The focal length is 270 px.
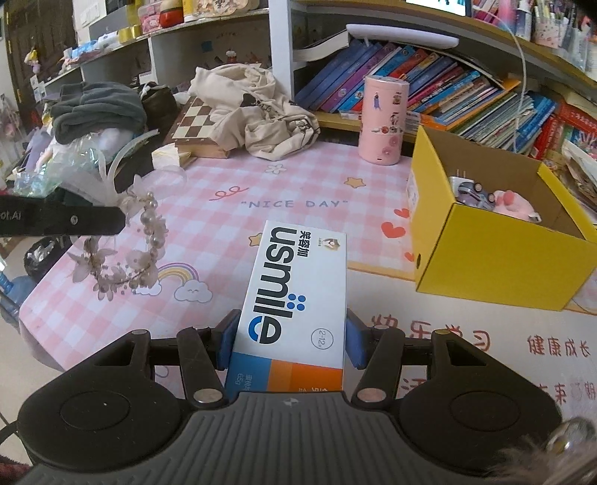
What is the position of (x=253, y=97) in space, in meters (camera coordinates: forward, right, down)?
(0.482, -0.066, -0.291)

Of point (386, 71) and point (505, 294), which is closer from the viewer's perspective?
point (505, 294)

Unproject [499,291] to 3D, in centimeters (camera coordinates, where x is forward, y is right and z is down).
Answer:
(23.8, 23.0, 4.7)

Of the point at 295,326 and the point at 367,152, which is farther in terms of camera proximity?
the point at 367,152

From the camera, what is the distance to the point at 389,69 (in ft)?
1.608

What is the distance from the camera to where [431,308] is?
0.869ft

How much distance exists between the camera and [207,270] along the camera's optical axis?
315mm

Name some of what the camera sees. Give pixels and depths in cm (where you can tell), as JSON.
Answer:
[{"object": "toy car", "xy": [472, 194], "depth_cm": 31.8}, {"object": "white usmile carton", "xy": [295, 295], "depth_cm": 13.0}, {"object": "pearl flower headband", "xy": [130, 257]}]

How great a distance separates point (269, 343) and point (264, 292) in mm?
26

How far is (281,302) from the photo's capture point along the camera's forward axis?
0.418 ft

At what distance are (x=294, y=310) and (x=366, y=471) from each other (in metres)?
0.091

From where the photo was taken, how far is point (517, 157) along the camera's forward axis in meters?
0.306

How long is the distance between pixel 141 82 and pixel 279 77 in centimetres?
54.4

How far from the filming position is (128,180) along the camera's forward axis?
0.474 metres

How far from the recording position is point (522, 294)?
0.227 meters

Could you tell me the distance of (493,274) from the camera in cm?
22.7

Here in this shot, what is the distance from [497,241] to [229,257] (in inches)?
11.42

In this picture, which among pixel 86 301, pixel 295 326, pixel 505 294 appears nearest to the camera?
pixel 295 326
